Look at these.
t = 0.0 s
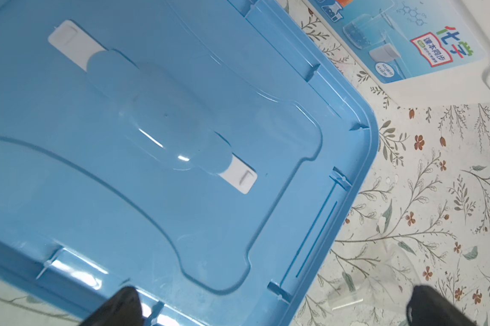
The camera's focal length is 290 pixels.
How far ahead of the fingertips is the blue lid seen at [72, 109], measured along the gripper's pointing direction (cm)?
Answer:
11.5
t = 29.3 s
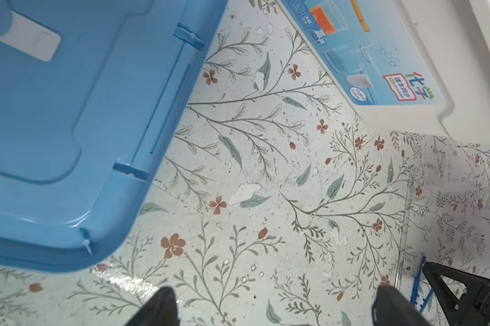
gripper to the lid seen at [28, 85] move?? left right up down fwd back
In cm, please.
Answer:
left by 15.4, up by 3.6 and forward by 11.4
